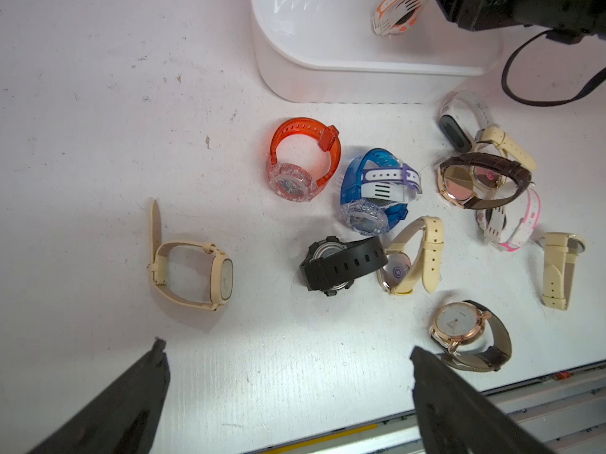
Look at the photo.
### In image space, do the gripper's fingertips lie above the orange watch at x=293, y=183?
no

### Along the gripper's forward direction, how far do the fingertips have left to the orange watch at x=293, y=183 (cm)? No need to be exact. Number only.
14

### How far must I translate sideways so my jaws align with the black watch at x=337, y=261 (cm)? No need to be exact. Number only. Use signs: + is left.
-4

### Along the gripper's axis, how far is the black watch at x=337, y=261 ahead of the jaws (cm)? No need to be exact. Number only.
9

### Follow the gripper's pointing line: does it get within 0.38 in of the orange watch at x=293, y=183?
no

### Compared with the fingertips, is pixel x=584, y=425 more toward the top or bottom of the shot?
bottom

